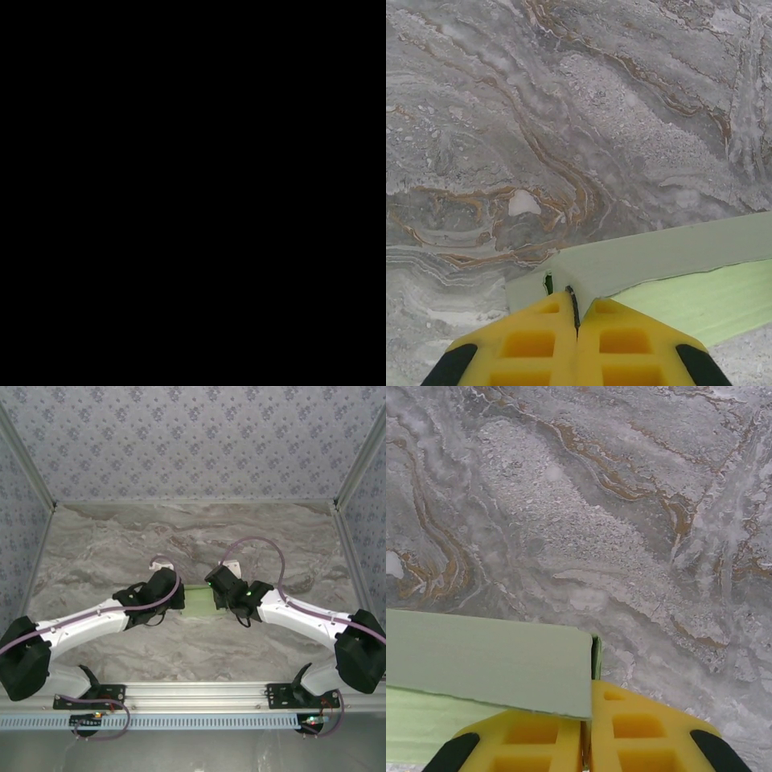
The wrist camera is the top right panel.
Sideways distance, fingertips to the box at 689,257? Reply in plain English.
Roughly 4cm to the right for the box at 689,257.

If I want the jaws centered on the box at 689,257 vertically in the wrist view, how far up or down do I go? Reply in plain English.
Around 1cm up, I think.

